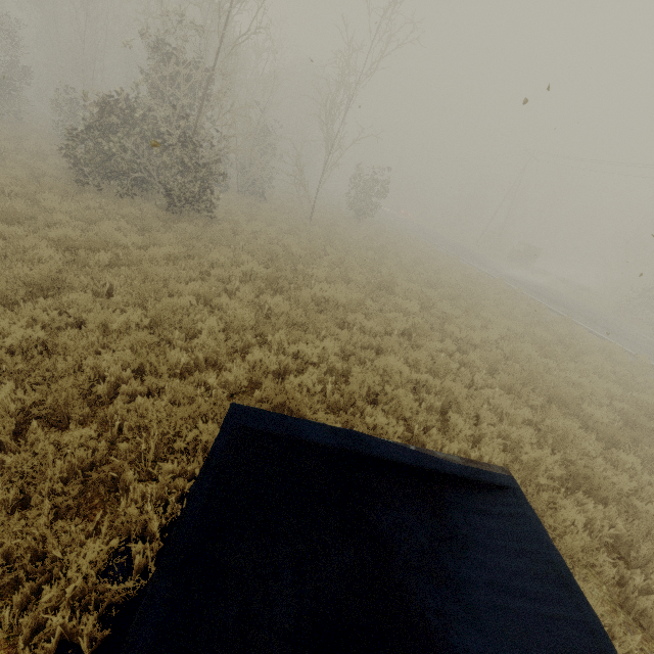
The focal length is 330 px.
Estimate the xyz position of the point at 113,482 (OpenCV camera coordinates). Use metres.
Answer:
(-2.34, 1.71, 3.59)

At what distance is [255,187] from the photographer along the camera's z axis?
74.3 feet

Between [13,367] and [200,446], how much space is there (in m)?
2.57

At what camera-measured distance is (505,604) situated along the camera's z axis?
91.4 inches

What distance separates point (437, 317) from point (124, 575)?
1070 centimetres

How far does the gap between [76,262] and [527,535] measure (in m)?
8.85

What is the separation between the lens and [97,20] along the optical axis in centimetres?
2091

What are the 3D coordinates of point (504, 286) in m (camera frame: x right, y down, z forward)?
(10.17, -2.32, 18.77)

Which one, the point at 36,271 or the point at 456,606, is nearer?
the point at 456,606

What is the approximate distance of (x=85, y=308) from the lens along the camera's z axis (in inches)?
225

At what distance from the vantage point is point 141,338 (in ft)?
16.8

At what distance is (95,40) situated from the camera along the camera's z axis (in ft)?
69.8

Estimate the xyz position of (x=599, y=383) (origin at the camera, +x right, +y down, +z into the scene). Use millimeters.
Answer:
(7274, 1515, 8734)

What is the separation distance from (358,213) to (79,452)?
26493 mm

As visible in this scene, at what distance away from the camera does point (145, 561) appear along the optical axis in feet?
9.24

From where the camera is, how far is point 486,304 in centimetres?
1429

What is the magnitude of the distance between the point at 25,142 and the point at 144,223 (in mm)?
12058

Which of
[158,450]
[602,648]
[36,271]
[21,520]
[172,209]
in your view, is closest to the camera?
[602,648]

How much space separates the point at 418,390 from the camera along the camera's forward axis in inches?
274

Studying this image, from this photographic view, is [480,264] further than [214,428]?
Yes

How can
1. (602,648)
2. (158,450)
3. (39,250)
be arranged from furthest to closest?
(39,250) → (158,450) → (602,648)

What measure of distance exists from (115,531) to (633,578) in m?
6.17
